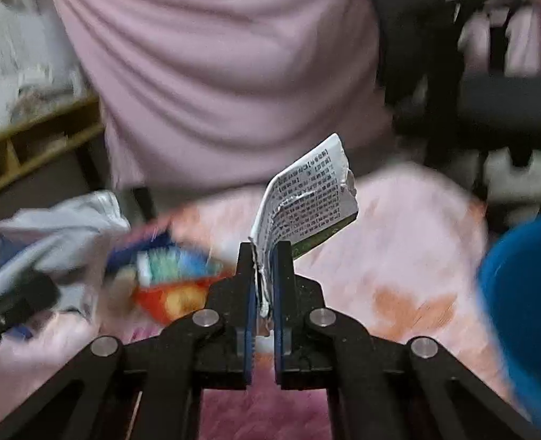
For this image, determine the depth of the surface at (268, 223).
~5.3 in
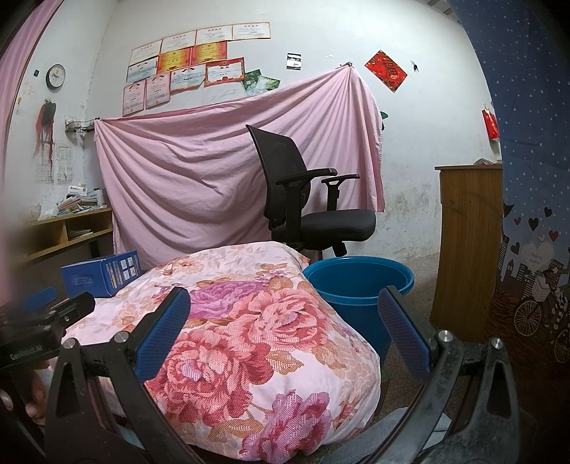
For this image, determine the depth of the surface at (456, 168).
~23.4 in
